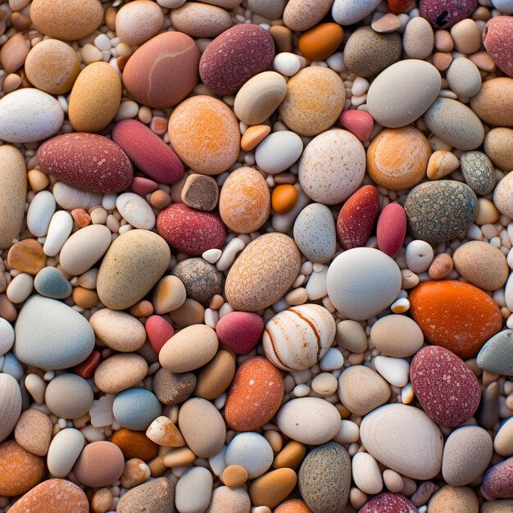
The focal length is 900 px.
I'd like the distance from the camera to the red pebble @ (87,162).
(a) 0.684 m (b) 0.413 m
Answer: b
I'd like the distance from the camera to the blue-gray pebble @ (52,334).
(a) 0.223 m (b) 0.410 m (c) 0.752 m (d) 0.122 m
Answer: b
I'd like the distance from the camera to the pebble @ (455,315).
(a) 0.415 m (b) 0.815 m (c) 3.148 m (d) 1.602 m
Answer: a
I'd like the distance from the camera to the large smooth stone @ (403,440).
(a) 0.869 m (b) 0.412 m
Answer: b
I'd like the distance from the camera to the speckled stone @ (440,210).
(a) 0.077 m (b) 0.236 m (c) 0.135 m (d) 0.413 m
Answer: d
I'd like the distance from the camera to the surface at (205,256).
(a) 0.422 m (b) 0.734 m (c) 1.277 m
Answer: a
